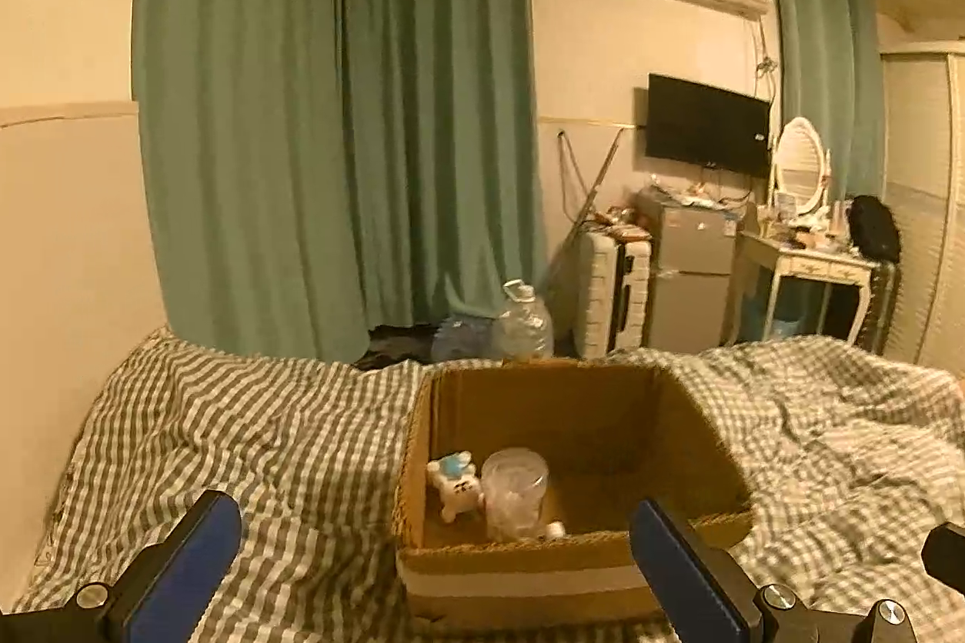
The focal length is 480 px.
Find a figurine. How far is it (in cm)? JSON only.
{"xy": [455, 485], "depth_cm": 49.0}
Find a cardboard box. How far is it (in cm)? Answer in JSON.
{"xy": [530, 589], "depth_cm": 30.9}
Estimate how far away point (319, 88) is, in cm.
171.5
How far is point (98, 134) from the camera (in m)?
0.584
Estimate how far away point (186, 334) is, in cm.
104.0
